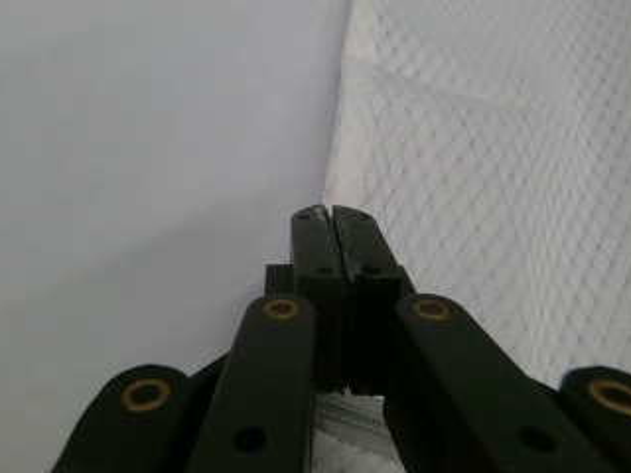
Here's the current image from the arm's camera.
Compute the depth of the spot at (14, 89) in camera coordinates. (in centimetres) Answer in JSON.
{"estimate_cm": 12.0}

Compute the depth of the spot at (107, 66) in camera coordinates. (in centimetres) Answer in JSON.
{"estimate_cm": 13.2}

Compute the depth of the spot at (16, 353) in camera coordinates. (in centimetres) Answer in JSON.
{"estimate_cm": 10.0}

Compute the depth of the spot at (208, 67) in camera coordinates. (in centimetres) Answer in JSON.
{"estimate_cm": 14.2}

